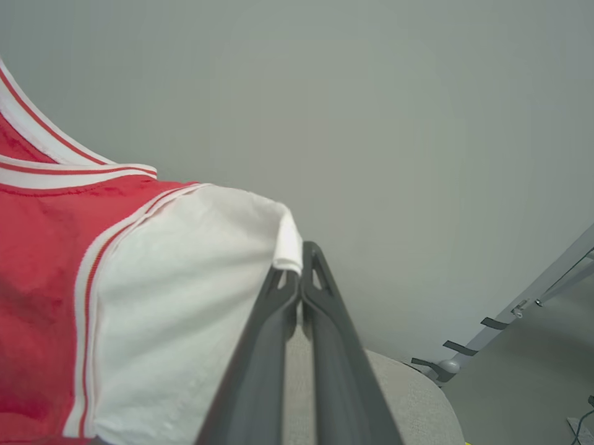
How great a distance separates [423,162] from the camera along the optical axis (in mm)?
431

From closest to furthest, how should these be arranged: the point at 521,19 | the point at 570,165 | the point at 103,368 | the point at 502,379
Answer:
the point at 103,368
the point at 521,19
the point at 570,165
the point at 502,379

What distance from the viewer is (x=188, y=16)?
403mm

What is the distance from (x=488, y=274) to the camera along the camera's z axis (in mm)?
499

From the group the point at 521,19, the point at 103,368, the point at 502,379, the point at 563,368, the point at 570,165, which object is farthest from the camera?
the point at 563,368

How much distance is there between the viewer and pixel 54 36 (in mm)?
468

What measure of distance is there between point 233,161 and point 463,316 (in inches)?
19.55

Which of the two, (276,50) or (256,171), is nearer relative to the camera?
(276,50)

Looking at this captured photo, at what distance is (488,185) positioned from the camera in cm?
42.4

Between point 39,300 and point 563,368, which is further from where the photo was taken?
point 563,368

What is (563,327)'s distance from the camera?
1.226m

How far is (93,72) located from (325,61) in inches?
15.33

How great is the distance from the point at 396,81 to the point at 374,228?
8.89 inches

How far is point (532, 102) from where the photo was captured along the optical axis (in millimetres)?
362

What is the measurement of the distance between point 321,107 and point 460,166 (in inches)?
8.18

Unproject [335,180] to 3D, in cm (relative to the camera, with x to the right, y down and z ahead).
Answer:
(6.0, -6.6, 47.8)

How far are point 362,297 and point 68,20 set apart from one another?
68.7 cm

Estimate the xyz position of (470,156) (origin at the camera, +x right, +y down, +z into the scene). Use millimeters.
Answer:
(232, -89, 410)

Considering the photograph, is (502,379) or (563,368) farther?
(563,368)

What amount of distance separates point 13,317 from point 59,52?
534mm

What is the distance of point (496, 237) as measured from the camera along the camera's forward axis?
1.512 feet

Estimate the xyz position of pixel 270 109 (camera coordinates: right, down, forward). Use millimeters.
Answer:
(-40, -166, 444)

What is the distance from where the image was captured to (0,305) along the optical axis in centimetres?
15.1
